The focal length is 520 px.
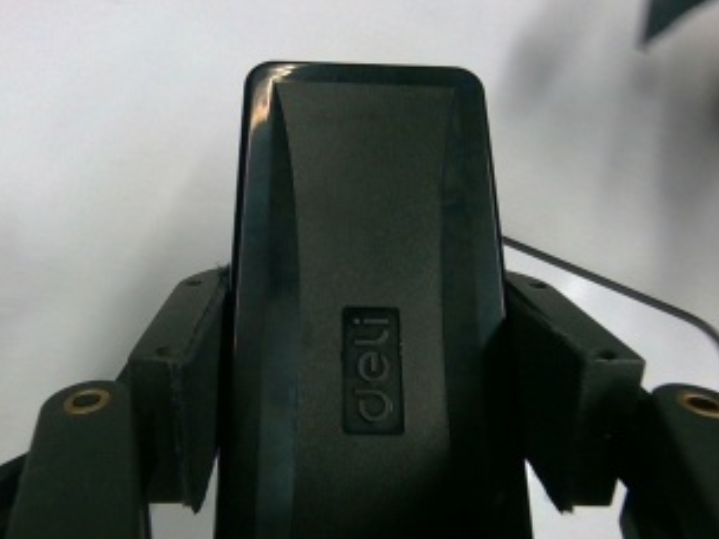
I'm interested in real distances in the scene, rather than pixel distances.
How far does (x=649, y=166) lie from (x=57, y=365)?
0.243m

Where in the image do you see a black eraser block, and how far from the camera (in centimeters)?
(370, 299), 8.0 centimeters

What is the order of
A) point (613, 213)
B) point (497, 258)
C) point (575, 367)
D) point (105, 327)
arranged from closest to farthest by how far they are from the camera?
point (575, 367) → point (497, 258) → point (105, 327) → point (613, 213)

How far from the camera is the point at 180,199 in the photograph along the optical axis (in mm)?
184

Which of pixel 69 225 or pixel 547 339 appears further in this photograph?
pixel 69 225

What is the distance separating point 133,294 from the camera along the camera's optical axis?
165mm

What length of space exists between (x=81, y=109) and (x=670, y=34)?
0.285 meters

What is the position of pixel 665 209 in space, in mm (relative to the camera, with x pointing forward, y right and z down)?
(221, 125, -25)

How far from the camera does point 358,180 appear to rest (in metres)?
0.087

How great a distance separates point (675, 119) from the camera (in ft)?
0.811

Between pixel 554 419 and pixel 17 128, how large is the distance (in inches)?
8.25

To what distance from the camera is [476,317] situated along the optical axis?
81mm

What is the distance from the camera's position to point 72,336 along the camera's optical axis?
0.156 metres

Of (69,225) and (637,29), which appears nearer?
(69,225)

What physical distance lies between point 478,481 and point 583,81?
0.229m

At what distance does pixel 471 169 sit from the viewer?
9.1 centimetres

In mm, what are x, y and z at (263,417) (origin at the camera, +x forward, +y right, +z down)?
(71, -14, 21)

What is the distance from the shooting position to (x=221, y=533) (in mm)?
67
